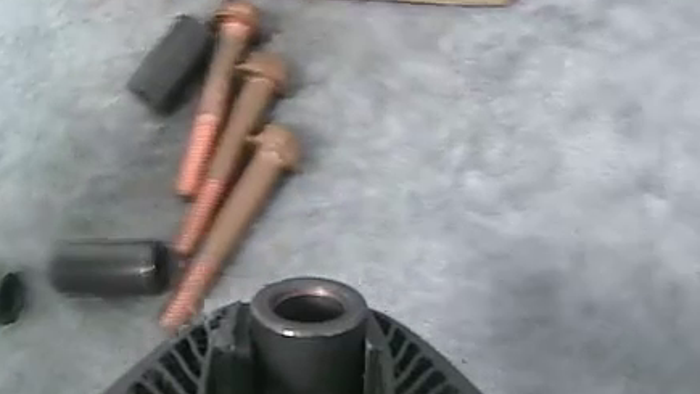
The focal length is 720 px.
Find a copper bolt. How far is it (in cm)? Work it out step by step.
Location: (238, 16)
Edge pixels: (197, 189), (242, 0)
Size in pixels = √((242 - 197)² + (189 - 0)²) = 194 px
True size ≈ 7.1 cm
Depth = focal length × true size / size in pixels = 720 × 7.1 / 194 = 26.4 cm
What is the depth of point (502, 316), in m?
0.216
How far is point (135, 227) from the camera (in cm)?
24.9
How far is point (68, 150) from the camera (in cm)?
26.5
